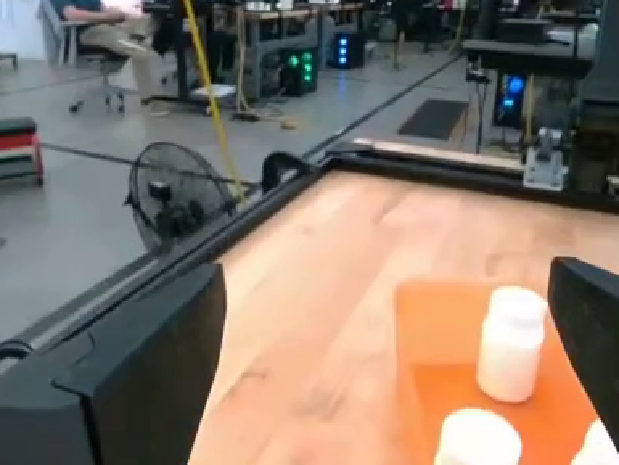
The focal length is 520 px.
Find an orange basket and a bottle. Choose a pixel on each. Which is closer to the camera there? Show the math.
Orange basket: pixel (439, 306), depth ≈ 37.7 cm
Bottle: pixel (515, 319), depth ≈ 33.9 cm
Depths: 33.9 < 37.7
Answer: bottle
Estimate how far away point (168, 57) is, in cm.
469.2
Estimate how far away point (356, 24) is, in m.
5.348
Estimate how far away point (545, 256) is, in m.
0.561
